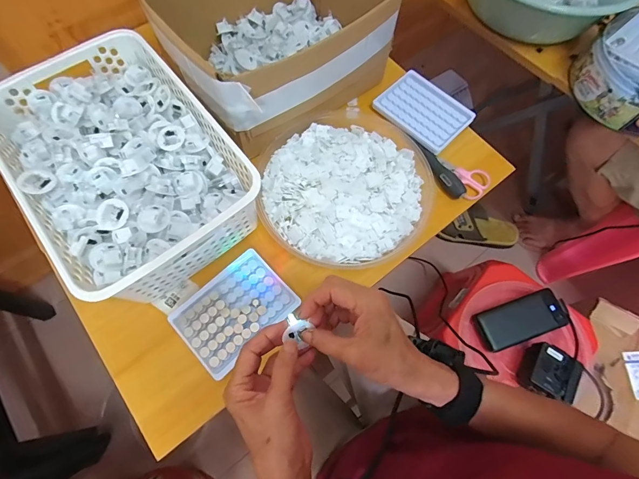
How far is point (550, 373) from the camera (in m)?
0.574
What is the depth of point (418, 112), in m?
0.531
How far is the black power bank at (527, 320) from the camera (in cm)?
63.6
